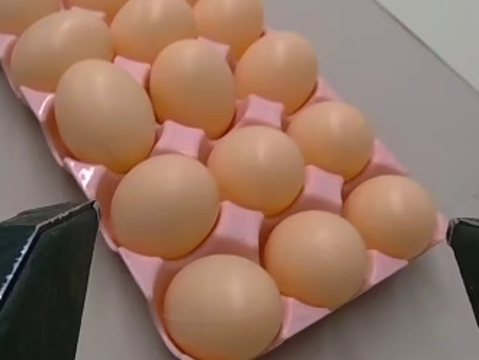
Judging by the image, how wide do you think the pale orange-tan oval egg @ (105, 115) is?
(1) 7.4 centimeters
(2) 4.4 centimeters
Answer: (2) 4.4 centimeters
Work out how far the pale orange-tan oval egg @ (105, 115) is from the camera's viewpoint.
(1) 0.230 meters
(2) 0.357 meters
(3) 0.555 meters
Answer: (1) 0.230 meters
